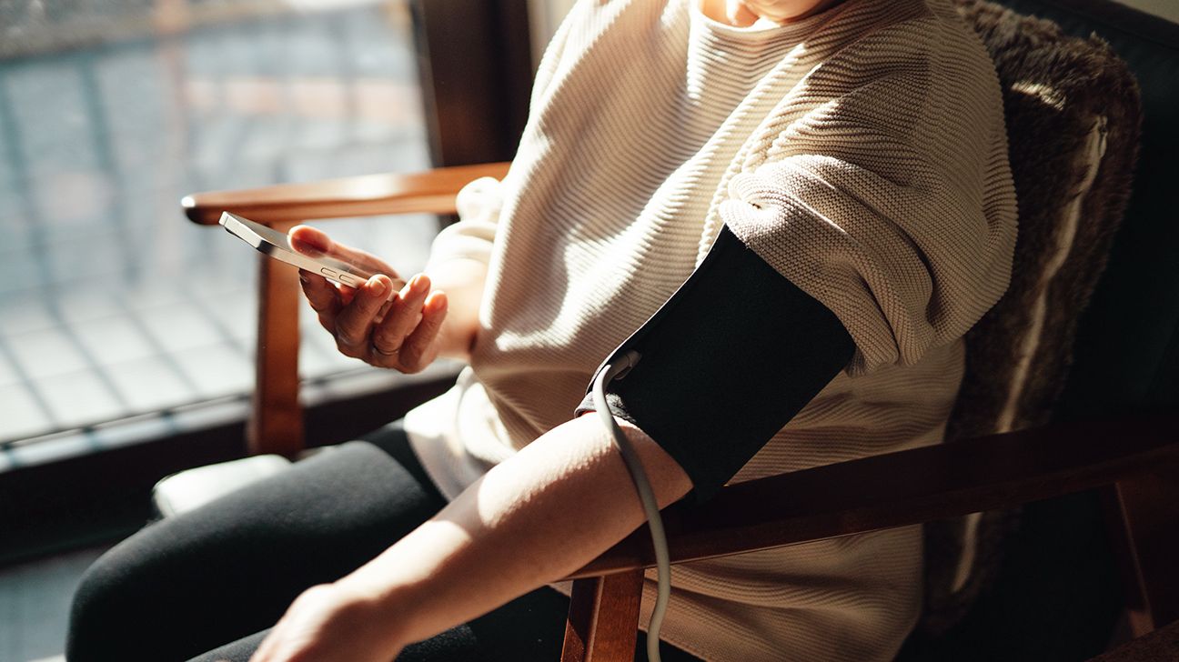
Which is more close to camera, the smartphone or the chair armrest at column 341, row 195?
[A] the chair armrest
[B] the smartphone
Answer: B
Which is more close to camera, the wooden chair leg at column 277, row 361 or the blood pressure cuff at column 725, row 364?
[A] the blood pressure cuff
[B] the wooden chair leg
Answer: A
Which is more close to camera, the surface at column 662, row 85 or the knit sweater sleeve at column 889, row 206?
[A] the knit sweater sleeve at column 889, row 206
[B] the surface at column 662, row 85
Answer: A
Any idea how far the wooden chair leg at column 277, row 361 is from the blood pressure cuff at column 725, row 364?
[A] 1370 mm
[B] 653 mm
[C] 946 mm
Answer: B
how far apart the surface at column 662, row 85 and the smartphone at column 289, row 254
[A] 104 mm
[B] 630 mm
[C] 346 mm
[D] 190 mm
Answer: C
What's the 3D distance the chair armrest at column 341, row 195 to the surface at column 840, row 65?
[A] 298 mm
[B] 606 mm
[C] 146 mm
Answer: B
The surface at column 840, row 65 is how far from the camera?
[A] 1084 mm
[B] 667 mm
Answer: A
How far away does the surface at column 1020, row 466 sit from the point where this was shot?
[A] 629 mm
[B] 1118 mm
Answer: B
